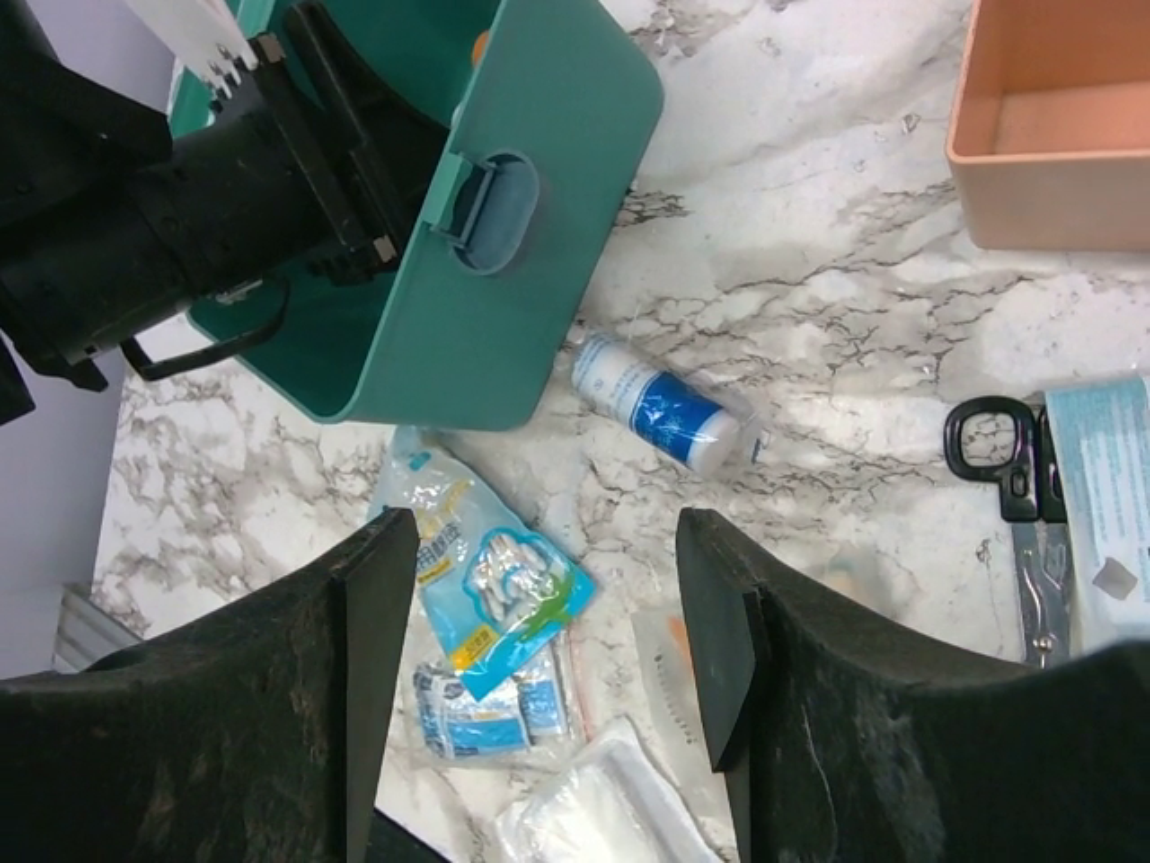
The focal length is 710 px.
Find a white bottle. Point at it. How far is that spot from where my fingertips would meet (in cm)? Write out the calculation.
Where the fingertips would meet: pixel (545, 521), depth ≈ 14.9 cm
White bottle: pixel (649, 400), depth ≈ 31.6 cm
Forward = object depth − fingertip depth = 31.6 − 14.9 = 16.7 cm
Right of the fingertips ≈ 3.8 cm
Down from the fingertips ≈ -3.4 cm
Total distance = √(forward² + right² + down²) = √(16.7² + 3.8² + (-3.4)²) = 17.5 cm
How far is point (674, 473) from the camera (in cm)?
34.1
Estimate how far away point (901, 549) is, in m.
0.28
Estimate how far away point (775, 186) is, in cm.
32.3
